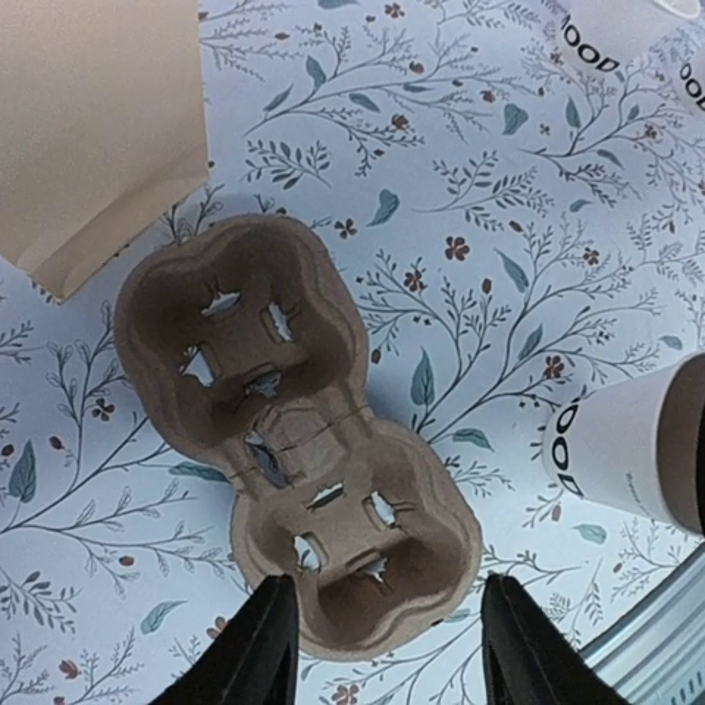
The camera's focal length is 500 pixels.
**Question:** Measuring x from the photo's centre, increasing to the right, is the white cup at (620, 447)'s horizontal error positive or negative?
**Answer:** Positive

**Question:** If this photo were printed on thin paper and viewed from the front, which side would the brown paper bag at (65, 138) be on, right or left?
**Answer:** Left

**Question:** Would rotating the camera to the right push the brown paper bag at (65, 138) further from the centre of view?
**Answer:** Yes

